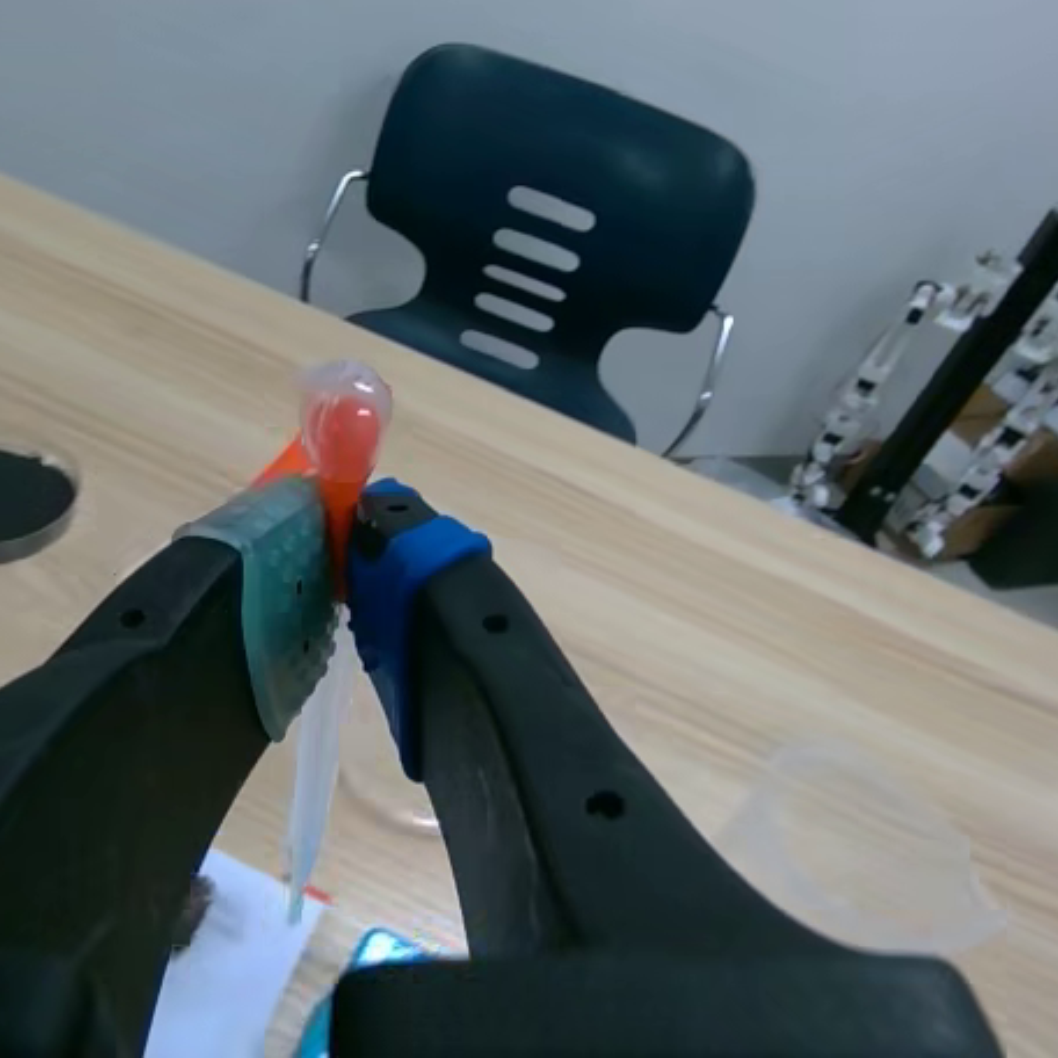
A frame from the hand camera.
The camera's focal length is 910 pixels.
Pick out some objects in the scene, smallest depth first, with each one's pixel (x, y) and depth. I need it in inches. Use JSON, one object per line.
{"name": "dark stone", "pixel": [200, 894], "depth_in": 12.0}
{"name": "clear plastic cup", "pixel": [372, 771], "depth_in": 14.8}
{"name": "dark blue chair", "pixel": [551, 214], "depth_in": 44.5}
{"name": "cardboard box", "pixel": [984, 402], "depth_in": 72.9}
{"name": "cardboard box", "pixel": [964, 537], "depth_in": 79.3}

